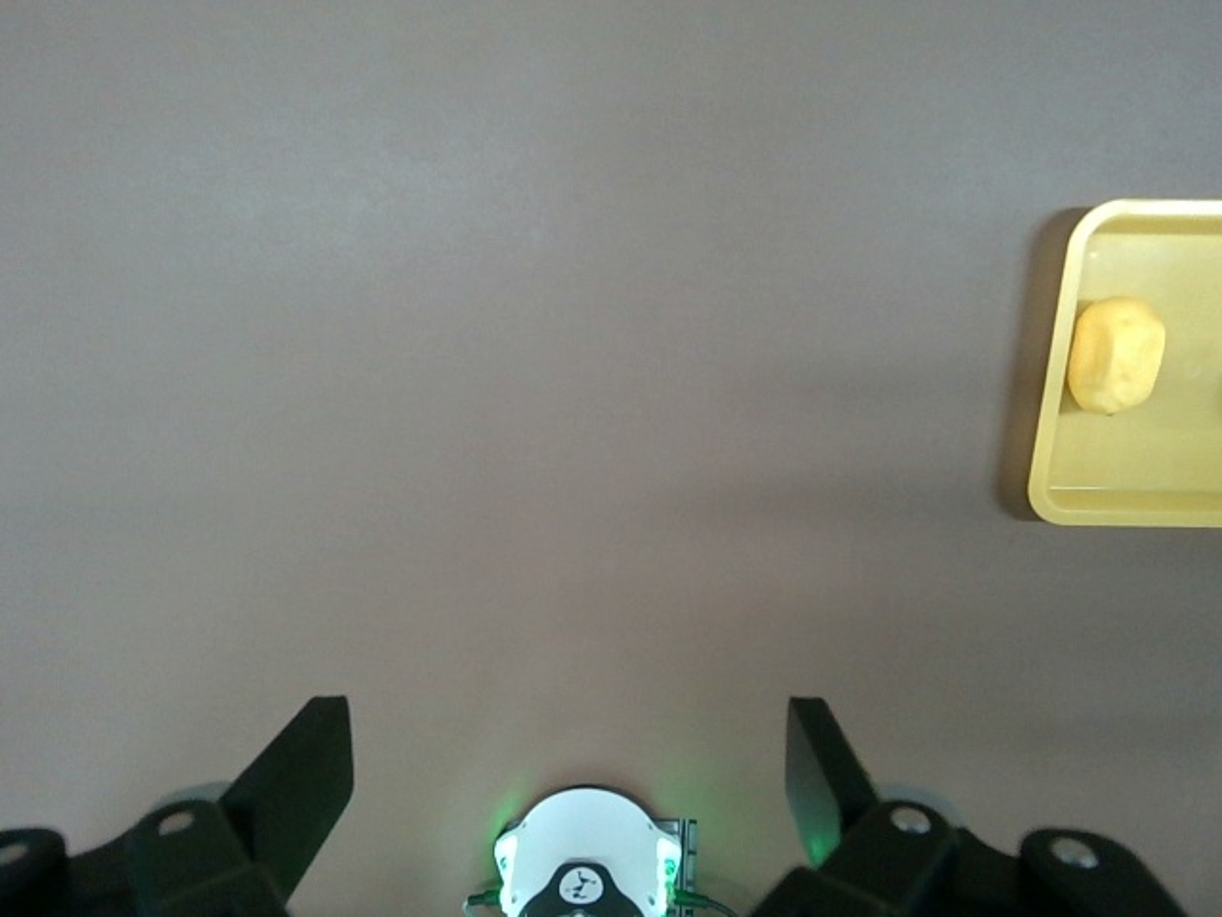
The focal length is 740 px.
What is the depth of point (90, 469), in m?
0.655
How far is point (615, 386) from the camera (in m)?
0.623
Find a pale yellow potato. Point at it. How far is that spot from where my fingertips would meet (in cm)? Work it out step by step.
Where the fingertips would meet: at (570, 746), depth ≈ 16.4 cm
Pale yellow potato: at (1117, 344), depth ≈ 56.9 cm
Forward = object depth - fingertip depth = 56.9 - 16.4 = 40.5 cm
Right of the fingertips ≈ 39.9 cm
Down from the fingertips ≈ -15.7 cm
Distance = √(forward² + right² + down²) = √(40.5² + 39.9² + (-15.7)²) = 59.0 cm
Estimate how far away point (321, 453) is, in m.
0.645
